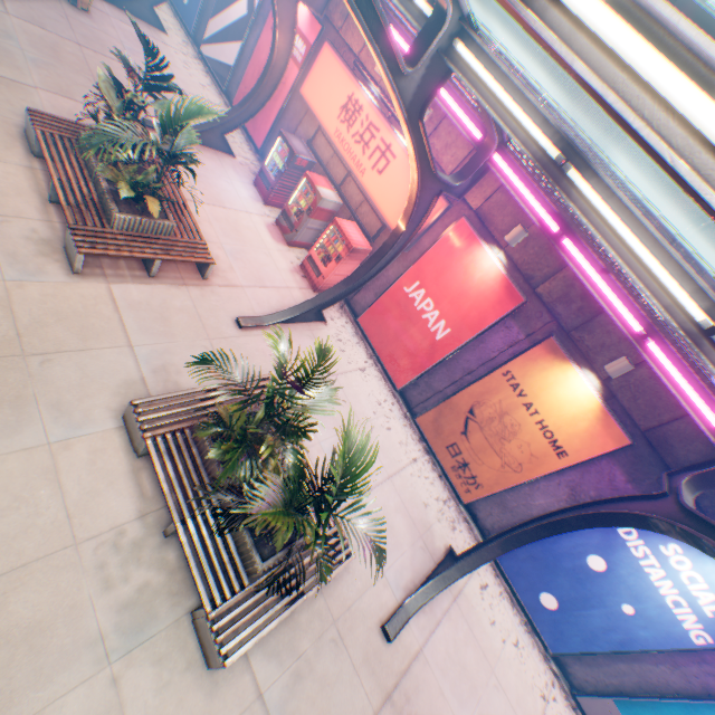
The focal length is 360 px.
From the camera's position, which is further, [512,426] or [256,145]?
[256,145]

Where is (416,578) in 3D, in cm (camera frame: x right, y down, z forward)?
(129, 484, 785)

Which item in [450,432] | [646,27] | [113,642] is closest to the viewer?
[646,27]

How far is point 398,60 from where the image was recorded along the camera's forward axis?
4.55m

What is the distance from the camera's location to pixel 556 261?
25.4ft

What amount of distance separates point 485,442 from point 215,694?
719 cm

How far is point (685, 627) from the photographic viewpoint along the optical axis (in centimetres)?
704

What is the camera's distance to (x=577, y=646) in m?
8.38

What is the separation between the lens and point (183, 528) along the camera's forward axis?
5102 mm

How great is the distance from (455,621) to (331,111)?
549 inches

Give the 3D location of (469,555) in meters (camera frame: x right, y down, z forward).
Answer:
(2.42, 4.27, 7.70)

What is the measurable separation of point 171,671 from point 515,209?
10237 millimetres

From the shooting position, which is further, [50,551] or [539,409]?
[539,409]

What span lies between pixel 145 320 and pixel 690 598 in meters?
12.0

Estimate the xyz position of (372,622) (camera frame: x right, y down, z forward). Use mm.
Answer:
(283, 4981, 6711)

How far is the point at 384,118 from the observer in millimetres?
9719

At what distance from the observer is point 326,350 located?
4215 mm

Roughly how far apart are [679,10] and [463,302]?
2662 cm

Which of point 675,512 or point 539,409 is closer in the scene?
point 675,512

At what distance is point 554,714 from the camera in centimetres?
819

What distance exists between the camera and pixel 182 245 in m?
8.02

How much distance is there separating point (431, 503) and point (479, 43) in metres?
9.20

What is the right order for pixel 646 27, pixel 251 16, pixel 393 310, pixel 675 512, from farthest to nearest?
pixel 251 16 > pixel 393 310 > pixel 675 512 > pixel 646 27
